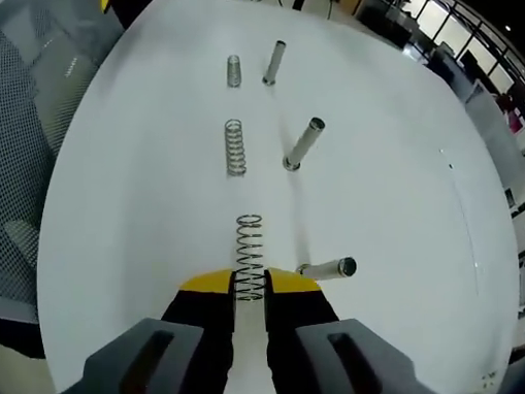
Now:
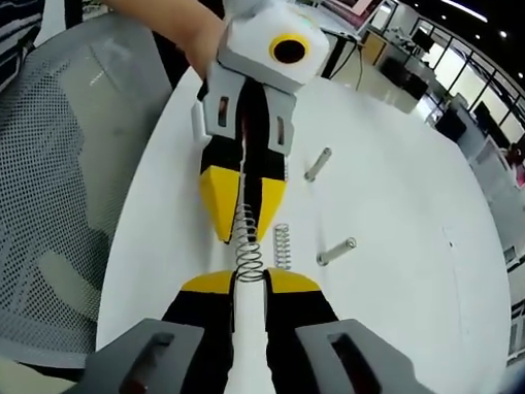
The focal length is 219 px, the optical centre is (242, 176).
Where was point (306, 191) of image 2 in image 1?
[267, 94]
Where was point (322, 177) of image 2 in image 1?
[286, 82]
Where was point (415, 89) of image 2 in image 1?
[397, 37]
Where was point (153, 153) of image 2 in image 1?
[98, 82]
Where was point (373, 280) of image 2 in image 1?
[366, 191]
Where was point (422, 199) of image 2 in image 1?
[411, 116]
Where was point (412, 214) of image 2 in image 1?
[401, 127]
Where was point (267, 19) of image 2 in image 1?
out of view
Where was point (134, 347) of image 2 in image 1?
on the gripper
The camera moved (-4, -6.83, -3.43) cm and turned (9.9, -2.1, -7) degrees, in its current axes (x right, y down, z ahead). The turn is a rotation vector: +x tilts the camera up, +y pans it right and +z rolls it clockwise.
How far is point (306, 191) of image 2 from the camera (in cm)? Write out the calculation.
In image 1: (267, 94)
Lens distortion: too large to triangulate
Depth ≈ 28.8 cm
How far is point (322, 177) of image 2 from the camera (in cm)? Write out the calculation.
In image 1: (286, 82)
Lens distortion: too large to triangulate
Depth ≈ 30.9 cm
